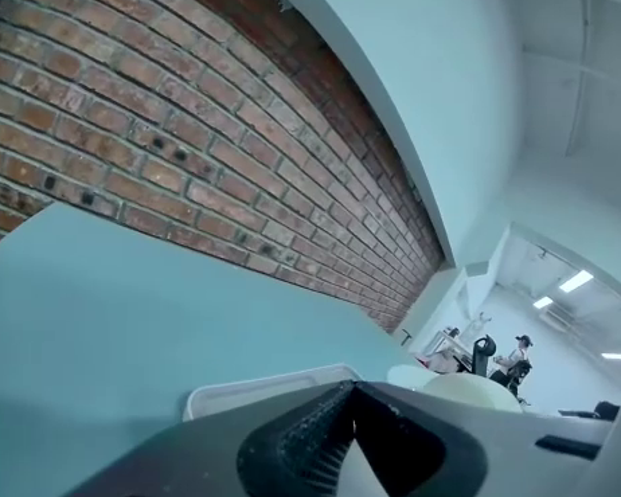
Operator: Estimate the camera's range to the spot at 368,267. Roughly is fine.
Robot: Around 104 cm.
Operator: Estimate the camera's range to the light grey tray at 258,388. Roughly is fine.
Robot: Around 23 cm.
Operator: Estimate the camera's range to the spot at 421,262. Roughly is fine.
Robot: Around 138 cm.
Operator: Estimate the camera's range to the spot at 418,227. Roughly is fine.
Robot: Around 115 cm.
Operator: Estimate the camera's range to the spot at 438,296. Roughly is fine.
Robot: Around 154 cm.
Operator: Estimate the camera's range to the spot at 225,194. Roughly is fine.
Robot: Around 56 cm.
